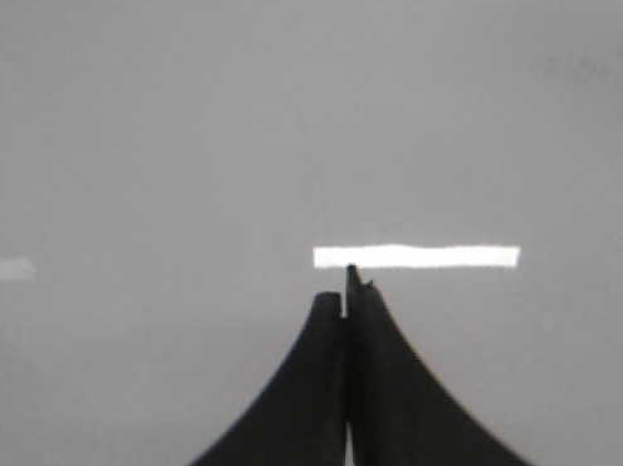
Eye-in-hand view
The distance from the fingertips to the board at 131,108 is 285 millimeters.
